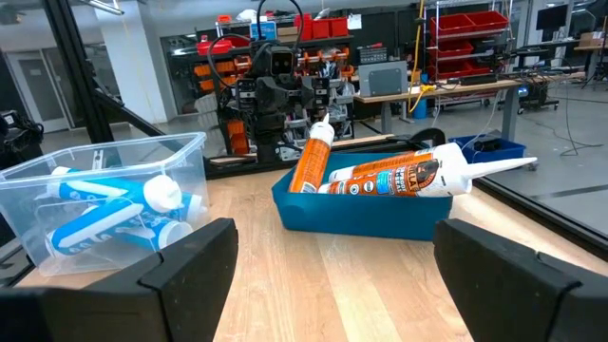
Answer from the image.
Prompt: In this picture, how far from the camera is the blue bin at column 385, row 217?
Response: roughly 407 millimetres

Prompt: Does the blue bin at column 385, row 217 sit on the left-hand side of the gripper in this picture? (Y/N)
Response: N

Prompt: How far ahead, along the approach direction, is the orange sealant tube at column 307, row 180 from the gripper fingers?
Response: roughly 358 millimetres

Prompt: How much lateral travel brings the tool tip in line with the orange sealant tube at column 307, row 180?
Response: 8 millimetres to the left

